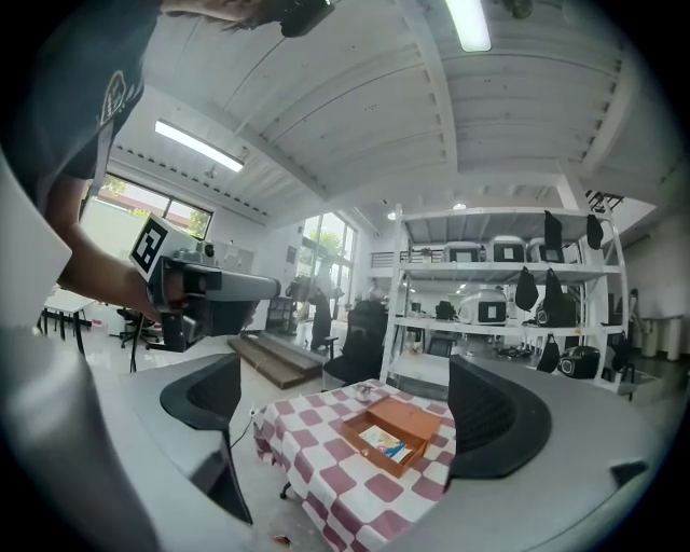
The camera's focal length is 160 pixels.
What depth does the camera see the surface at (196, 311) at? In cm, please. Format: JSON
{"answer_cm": 16.3}
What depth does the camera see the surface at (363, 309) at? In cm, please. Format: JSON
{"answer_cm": 192.7}
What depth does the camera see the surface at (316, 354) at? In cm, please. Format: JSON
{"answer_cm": 237.8}
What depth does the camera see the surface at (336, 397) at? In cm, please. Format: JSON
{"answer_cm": 66.0}
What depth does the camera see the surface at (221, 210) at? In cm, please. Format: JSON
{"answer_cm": 277.5}
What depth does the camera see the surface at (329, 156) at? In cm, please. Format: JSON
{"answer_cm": 183.9}
